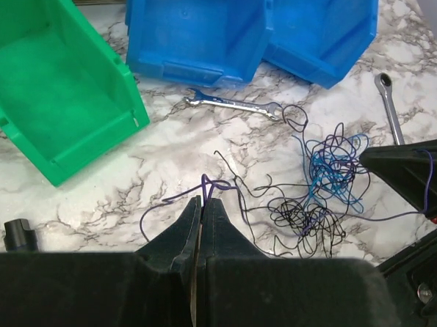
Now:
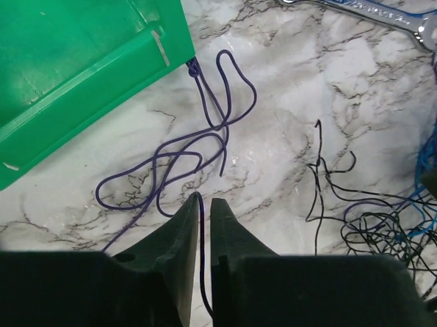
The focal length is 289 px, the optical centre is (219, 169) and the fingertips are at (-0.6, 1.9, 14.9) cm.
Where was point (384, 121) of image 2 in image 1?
[265, 156]
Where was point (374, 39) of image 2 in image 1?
[245, 117]
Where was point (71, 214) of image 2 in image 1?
[85, 216]
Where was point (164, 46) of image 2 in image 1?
[135, 116]
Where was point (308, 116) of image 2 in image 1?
[218, 156]
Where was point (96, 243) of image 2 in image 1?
[99, 235]
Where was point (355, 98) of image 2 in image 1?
[243, 145]
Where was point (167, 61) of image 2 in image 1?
[137, 124]
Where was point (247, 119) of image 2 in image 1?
[183, 159]
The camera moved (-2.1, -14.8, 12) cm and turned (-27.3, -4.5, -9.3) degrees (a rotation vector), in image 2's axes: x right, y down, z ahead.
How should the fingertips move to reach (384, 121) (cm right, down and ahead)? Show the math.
Same point in image 1: (265, 156)
Lens distortion: small
Corrected for the turn = (265, 156) rotated by (27.3, 4.5, 9.3) degrees = (312, 14)
Shift in y = 14 − 121 = -107 px
Pixels from centre = 14 − 169 = -155 px
Depth = (focal length × move down − pixels from centre × move ahead) ÷ shift = (289 × (-14.8) − (-155) × 12) ÷ (-107) = (-4277.2 − (-1860)) ÷ (-107) = -2417.2 ÷ (-107) = 22.6 cm
Right of the camera ≈ 13.1 cm
Down from the camera ≈ -3.8 cm
From the fingertips = (right, down, depth) − fingertips = (13.1, -3.8, 22.6) − (-0.6, 1.9, 14.9) = (13.7, -5.7, 7.7) cm
Between the fingers? no
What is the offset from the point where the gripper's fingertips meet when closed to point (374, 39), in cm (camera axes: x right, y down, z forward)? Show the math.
Same point in image 1: (245, 117)
Lens distortion: small
Corrected for the turn = (245, 117) rotated by (27.3, 4.5, 9.3) degrees = (301, -45)
Shift in y = -45 − 39 = -84 px
Pixels from centre = -45 − 169 = -214 px
Depth = (focal length × move down − pixels from centre × move ahead) ÷ shift = (289 × (-14.8) − (-214) × 12) ÷ (-84) = (-4277.2 − (-2568)) ÷ (-84) = -1709.2 ÷ (-84) = 20.3 cm
Right of the camera ≈ 11.1 cm
Down from the camera ≈ -9.3 cm
From the fingertips = (right, down, depth) − fingertips = (11.1, -9.3, 20.3) − (-0.6, 1.9, 14.9) = (11.7, -11.2, 5.4) cm
Between the fingers? no
